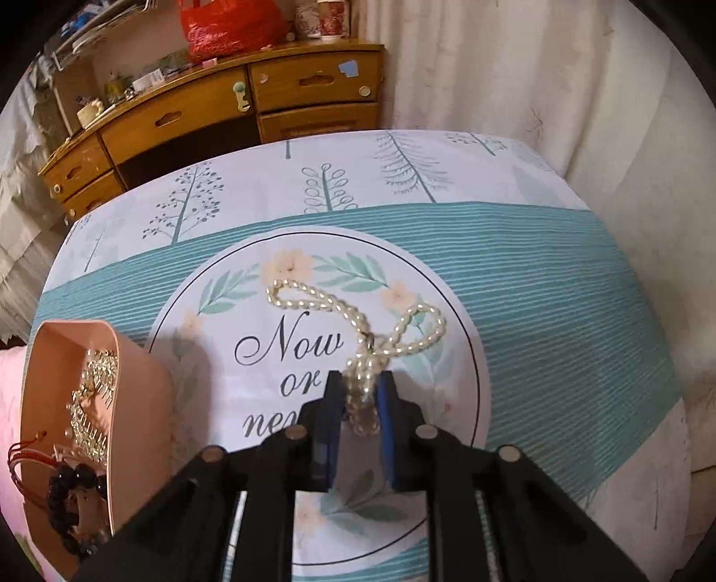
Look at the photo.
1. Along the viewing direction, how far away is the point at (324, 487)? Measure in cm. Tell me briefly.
Along the camera's viewing axis, the point at (324, 487) is 6.3cm out.
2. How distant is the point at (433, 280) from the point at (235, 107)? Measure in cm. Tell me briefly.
distance from the point at (235, 107) to the point at (433, 280) is roughly 72.6cm
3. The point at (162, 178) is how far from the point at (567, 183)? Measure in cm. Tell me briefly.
The actual distance between the point at (567, 183) and the point at (162, 178) is close to 48.5cm.
